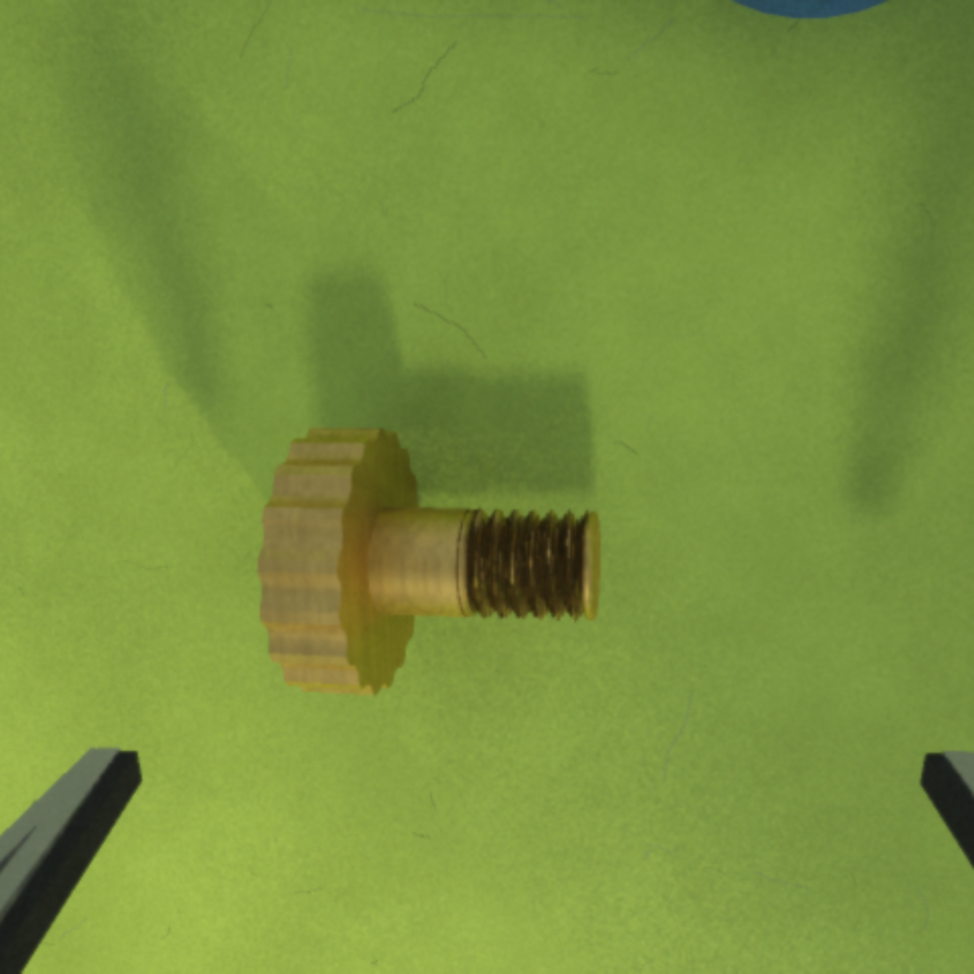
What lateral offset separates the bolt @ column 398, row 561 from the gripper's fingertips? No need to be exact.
Roughly 2 cm left.
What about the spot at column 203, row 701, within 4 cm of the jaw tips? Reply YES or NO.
NO.
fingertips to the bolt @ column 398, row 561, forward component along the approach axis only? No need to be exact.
Something like 2 cm.
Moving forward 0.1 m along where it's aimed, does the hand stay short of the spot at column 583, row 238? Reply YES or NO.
NO.
